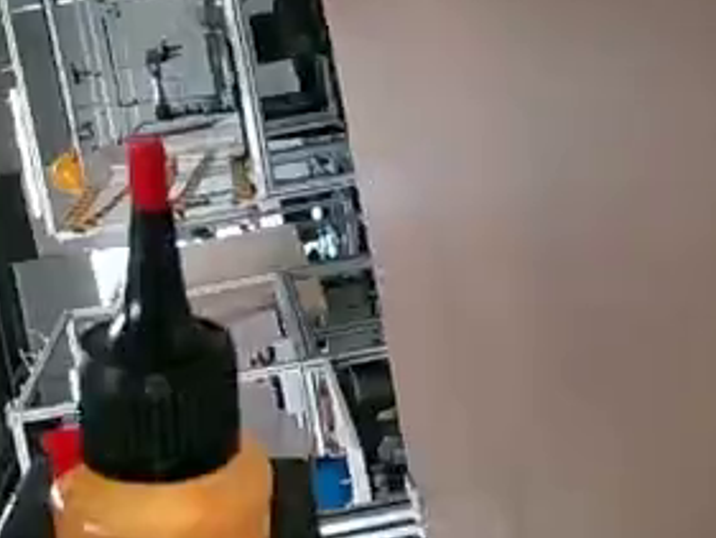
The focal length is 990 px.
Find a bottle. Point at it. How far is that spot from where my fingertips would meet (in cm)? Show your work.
Where the fingertips would meet: at (176, 498), depth: about 15.6 cm
Bottle: at (166, 503), depth: about 12.1 cm
Ahead = object depth - fingertip depth = 12.1 - 15.6 = -3.5 cm
Right of the fingertips: about 0.1 cm
Down from the fingertips: about -1.1 cm
Distance = sqrt(ahead^2 + right^2 + down^2) = sqrt((-3.5)^2 + 0.1^2 + (-1.1)^2) = 3.7 cm
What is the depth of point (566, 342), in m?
0.512
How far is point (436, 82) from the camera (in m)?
0.694
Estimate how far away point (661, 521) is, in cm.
42.5
